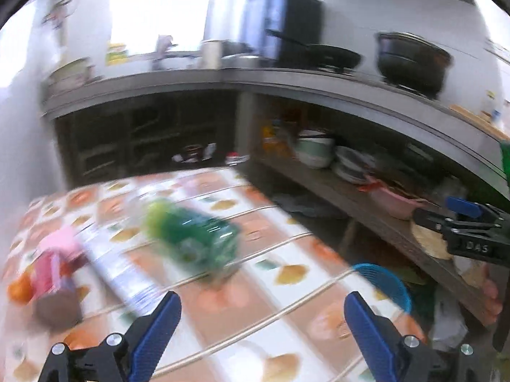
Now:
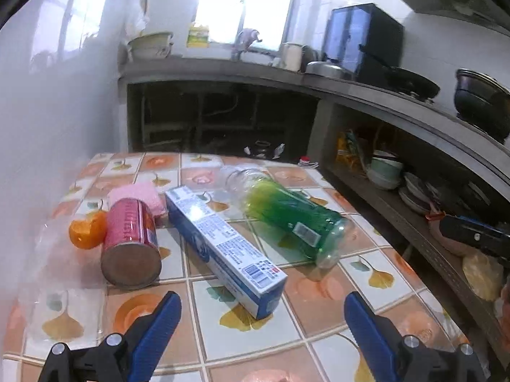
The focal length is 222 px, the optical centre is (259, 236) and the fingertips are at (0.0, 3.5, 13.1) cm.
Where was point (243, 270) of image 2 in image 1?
[133, 298]
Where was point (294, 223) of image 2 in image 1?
[183, 240]
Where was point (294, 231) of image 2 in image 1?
[181, 248]
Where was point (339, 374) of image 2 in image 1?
[244, 381]
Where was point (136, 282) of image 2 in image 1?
[68, 323]
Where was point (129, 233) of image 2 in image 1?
[49, 283]
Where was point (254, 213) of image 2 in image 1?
[155, 235]
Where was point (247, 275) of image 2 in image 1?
[136, 302]
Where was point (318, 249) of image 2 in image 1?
[210, 260]
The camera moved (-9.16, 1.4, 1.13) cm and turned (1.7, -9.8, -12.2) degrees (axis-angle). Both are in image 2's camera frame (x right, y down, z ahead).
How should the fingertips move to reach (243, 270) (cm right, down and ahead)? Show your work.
Match in image 1: (133, 298)
Lens distortion: too large to triangulate
Depth ≈ 19.8 cm
Right of the camera = (x - centre x) × depth / focal length = (243 - 259) × 19.8 / 222 = -1.4 cm
Down from the camera = (y - centre y) × depth / focal length = (270 - 236) × 19.8 / 222 = 3.0 cm
Offset = (right, down, depth) - fingertips = (-1.4, 3.0, 19.8) - (0.0, 3.5, 13.1) = (-1.4, -0.5, 6.7) cm
Would the fingertips close on that exact spot? no
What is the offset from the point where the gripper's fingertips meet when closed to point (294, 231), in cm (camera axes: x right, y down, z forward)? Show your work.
Match in image 1: (181, 248)
Lens distortion: small
Corrected for the turn = (181, 248) rotated by (-1.7, 9.8, 12.2) degrees = (220, 242)
Shift in x = 220 - 294 = -74 px
Pixels from centre = 220 - 259 = -39 px
Depth = (focal length × move right - pixels from centre × move ahead) / shift = (222 × (-9.16) - (-39) × 1.13) / (-74) = (-2033.52 - (-44.07)) / (-74) = -1989.45 / (-74) = 26.9 cm
Right of the camera = (x - centre x) × depth / focal length = (294 - 259) × 26.9 / 222 = 4.2 cm
Down from the camera = (y - centre y) × depth / focal length = (231 - 236) × 26.9 / 222 = -0.6 cm
Offset = (right, down, depth) - fingertips = (4.2, -0.6, 26.9) - (0.0, 3.5, 13.1) = (4.2, -4.1, 13.8) cm
Would the fingertips close on that exact spot? no
